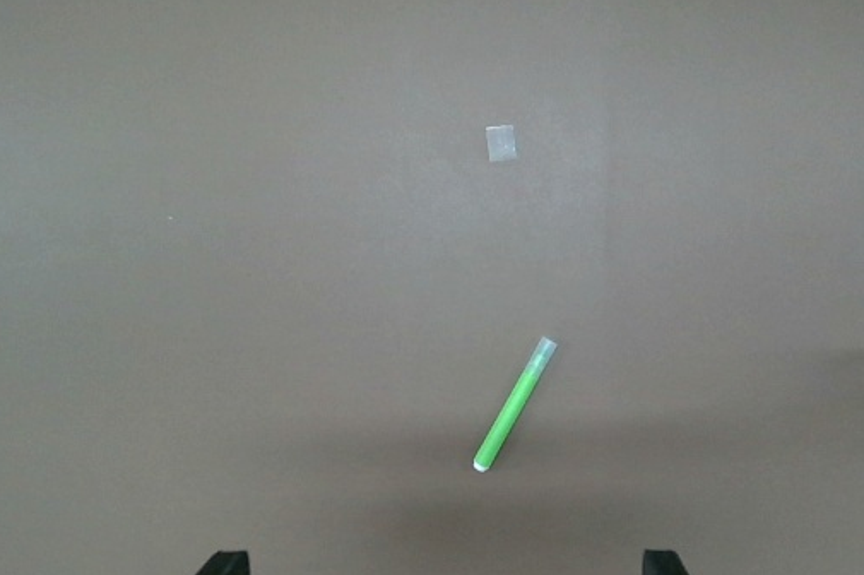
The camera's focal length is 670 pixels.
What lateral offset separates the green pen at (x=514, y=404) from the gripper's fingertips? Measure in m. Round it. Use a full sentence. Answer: The TCP must translate sideways to align with the green pen at (x=514, y=404), by 0.03 meters right.
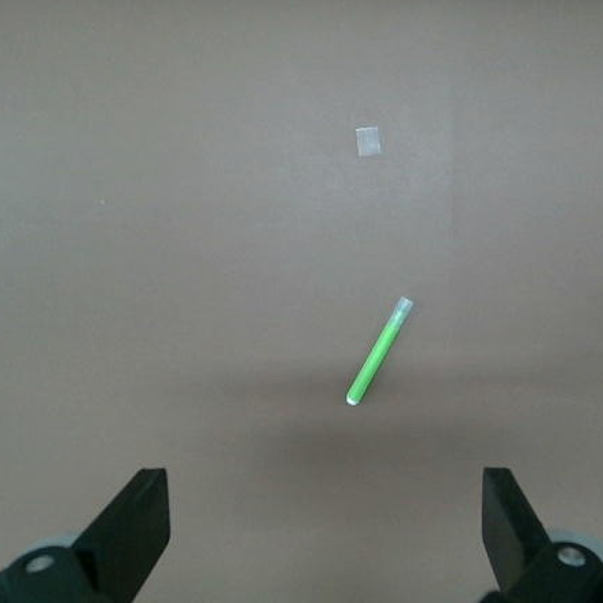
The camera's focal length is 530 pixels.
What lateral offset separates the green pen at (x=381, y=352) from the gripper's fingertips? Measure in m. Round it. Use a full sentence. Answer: The TCP must translate sideways to align with the green pen at (x=381, y=352), by 0.03 meters right.
